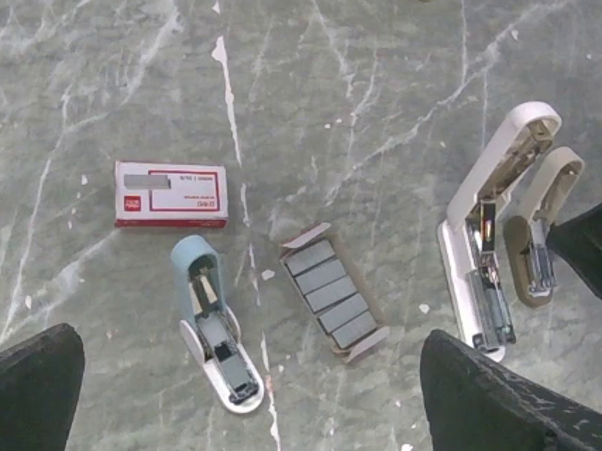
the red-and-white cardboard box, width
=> That'd be about 4.0 cm.
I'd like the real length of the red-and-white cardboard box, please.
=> 6.7 cm, roughly.
